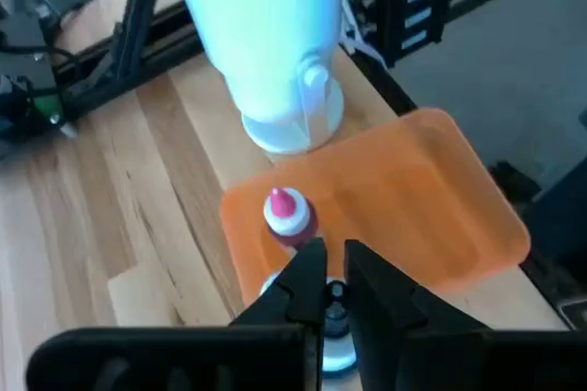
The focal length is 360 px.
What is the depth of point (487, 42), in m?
1.25
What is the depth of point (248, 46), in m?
0.22
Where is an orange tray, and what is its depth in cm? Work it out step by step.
Pixel: (437, 205)
Opposite edges: (237, 276), (490, 178)
Span in pixels = √((490 - 237)² + (276 - 178)²) = 271 px
Real span ≈ 20.4 cm
Depth = focal length × real span / span in pixels = 360 × 20.4 / 271 = 27.1 cm
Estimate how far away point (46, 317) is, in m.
0.31
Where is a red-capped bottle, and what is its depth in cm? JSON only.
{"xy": [288, 211], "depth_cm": 20.9}
